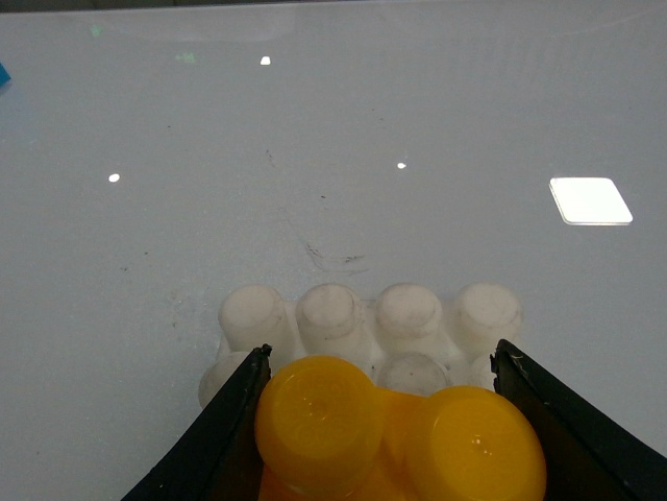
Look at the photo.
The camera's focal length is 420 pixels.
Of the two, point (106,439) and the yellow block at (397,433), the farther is point (106,439).
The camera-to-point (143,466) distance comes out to 6.2 inches.
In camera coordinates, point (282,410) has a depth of 3.1 inches.
